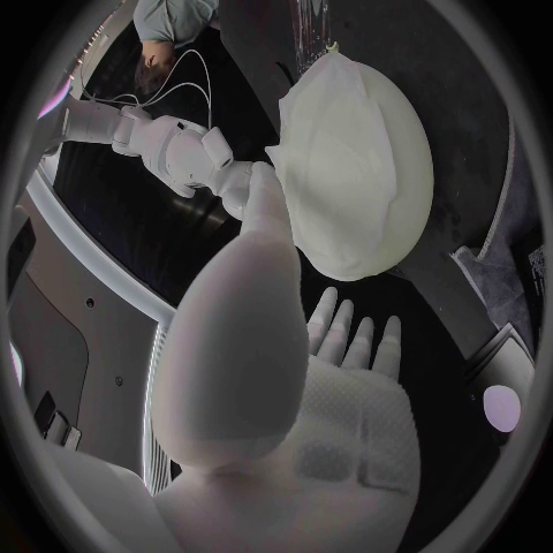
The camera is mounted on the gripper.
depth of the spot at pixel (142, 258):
1.07 m
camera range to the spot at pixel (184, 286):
1.37 m
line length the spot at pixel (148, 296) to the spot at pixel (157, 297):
0.10 m
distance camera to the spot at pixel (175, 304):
1.43 m
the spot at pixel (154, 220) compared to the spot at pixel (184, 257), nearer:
the spot at pixel (154, 220)
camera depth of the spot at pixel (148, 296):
1.18 m
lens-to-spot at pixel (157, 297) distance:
1.27 m
